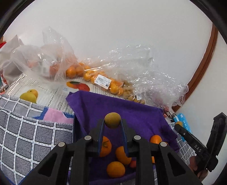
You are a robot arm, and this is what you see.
> What is the direct line distance between the fruit-print mat near (47,91) and the small yellow-green fruit near (112,120), in centimetres?
It's about 20.4 centimeters.
> Tell me how far it is between the purple-lined bin near (142,118) and the pink cloth near (57,115). (Unit: centimetres)
Straight line: 26.5 centimeters.
> Say which is nearer to the lens: the fruit-print mat near (47,91) or the pink cloth near (57,115).
The pink cloth.
